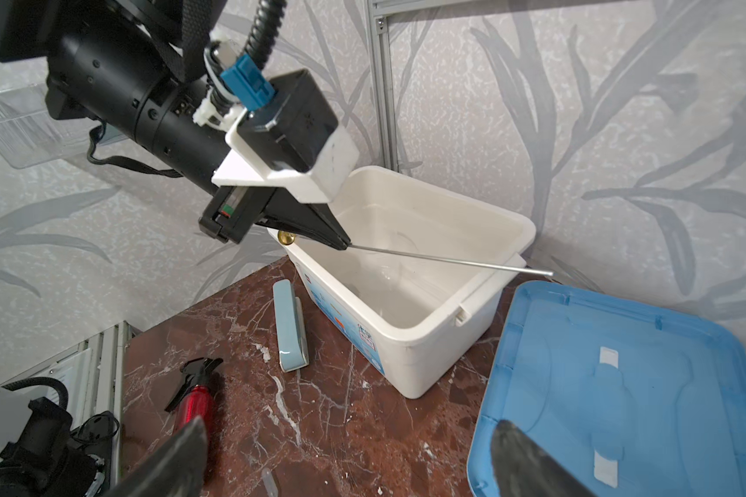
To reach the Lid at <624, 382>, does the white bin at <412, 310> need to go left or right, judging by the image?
right
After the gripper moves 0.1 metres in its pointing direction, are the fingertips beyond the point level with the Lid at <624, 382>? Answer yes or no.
no
